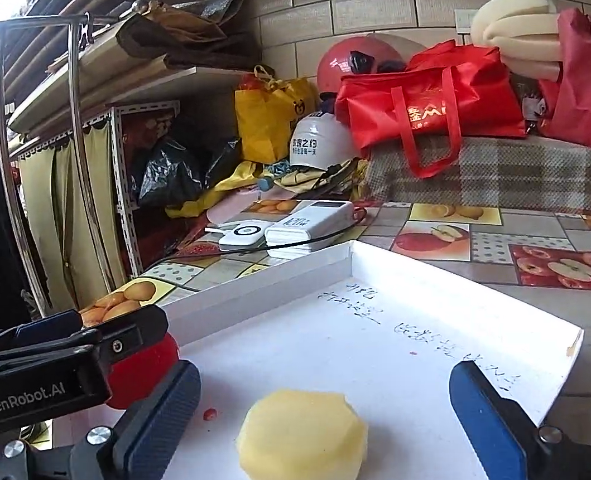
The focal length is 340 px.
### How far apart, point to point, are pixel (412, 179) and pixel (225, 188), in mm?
535mm.

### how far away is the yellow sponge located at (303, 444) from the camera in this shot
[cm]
14.1cm.

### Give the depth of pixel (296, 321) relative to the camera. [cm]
29.8cm.

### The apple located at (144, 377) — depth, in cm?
18.0cm.

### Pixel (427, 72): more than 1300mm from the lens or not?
No.

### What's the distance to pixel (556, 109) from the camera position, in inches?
21.4in.

